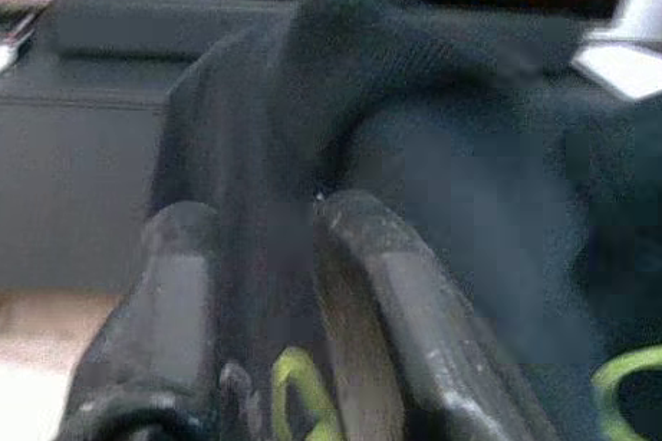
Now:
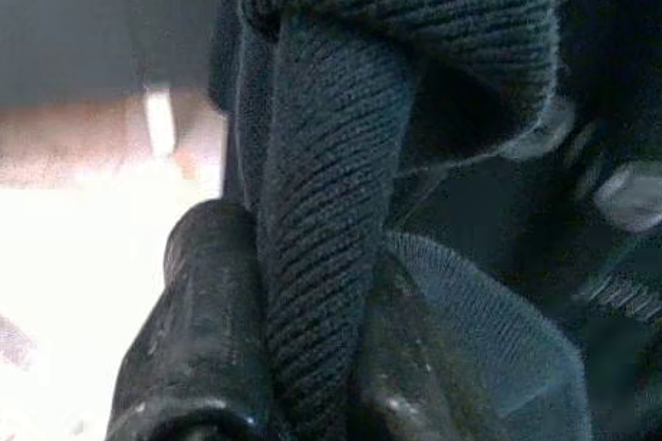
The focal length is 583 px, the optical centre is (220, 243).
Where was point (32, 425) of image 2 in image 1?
out of view
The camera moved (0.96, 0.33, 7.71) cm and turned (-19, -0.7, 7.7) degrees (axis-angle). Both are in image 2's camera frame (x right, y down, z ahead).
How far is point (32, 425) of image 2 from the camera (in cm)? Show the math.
In image 1: out of view, so can't triangulate
Estimated depth ≈ 79.8 cm
